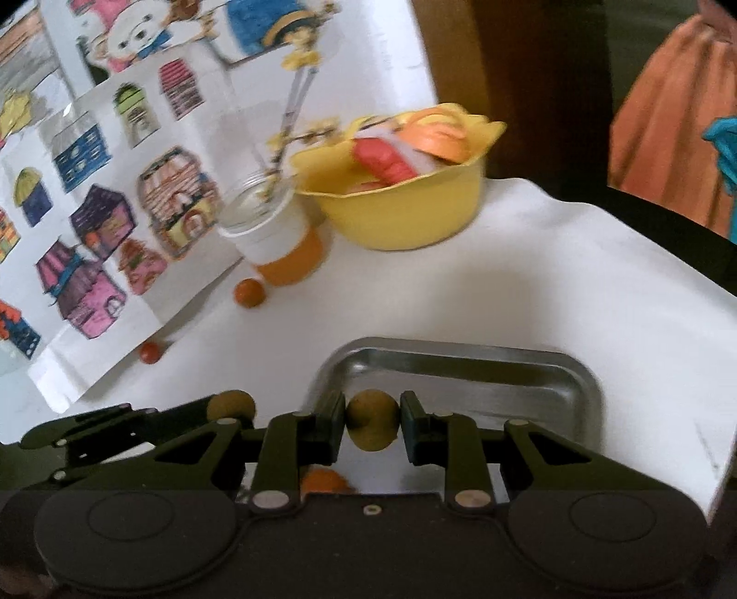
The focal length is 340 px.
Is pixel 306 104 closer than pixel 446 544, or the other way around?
pixel 446 544

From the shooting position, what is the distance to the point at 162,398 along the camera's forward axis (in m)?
0.305

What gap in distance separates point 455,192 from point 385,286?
0.105 metres

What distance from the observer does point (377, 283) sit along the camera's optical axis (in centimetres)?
31.8

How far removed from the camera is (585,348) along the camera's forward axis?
0.202m

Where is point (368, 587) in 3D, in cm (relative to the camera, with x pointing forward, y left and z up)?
(3.6, 0.0, -3.6)

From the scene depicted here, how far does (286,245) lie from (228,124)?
0.152 metres

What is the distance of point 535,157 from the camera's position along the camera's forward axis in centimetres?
42.3

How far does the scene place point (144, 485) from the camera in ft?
0.161

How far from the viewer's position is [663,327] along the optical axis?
183 millimetres

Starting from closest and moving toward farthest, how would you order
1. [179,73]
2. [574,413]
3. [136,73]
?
[574,413] < [136,73] < [179,73]

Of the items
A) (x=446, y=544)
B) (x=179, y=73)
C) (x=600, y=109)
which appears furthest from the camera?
(x=600, y=109)

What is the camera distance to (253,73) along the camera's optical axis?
28.7 centimetres

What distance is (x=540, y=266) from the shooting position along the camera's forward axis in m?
0.265

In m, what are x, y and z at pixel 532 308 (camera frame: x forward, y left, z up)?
(0.241, -0.121, 0.008)

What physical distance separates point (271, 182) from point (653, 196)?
22.71 inches

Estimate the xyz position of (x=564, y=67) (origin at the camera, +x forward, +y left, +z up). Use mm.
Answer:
(374, -304, 398)

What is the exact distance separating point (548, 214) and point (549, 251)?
0.186ft

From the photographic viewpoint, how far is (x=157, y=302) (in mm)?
312

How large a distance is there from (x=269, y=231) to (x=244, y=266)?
104mm

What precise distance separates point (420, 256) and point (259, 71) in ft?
0.888

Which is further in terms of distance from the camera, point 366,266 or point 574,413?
point 366,266

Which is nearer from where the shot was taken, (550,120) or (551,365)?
(551,365)
